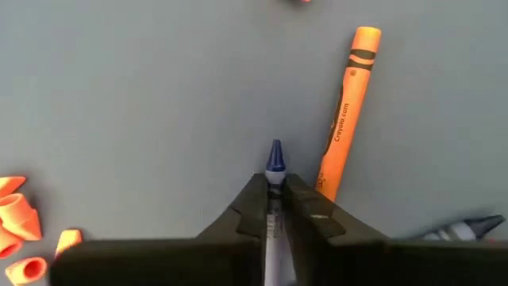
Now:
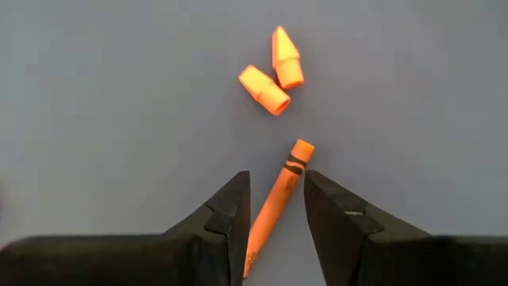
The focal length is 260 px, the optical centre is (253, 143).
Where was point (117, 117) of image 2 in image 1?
[125, 61]
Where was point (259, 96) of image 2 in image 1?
out of view
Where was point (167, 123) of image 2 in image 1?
[183, 50]
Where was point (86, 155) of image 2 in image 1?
[106, 115]
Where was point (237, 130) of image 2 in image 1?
[269, 32]
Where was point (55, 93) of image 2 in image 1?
[51, 54]
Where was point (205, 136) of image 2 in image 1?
[232, 51]
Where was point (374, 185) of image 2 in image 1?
[464, 52]
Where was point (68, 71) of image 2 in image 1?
[55, 23]
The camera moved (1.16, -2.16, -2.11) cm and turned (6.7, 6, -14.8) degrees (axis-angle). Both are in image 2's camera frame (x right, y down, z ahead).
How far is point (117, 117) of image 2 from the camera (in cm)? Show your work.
Match in image 1: (125, 61)
Lens distortion: small
Corrected for the turn = (125, 61) rotated by (-6.7, -6, 14.8) degrees = (118, 56)
Shift in y = 56 - 117 = -61 px
Pixels from centre = 56 - 143 = -87 px
Depth = (focal length * move down - pixels from centre * move ahead) / shift = (260 * (-2.16) - (-87) * (-2.11)) / (-61) = (-561.6 - 183.57) / (-61) = -745.17 / (-61) = 12.2 cm
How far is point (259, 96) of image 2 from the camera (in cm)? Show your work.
Match in image 1: out of view, so can't triangulate
Depth by eye ≈ 11.1 cm
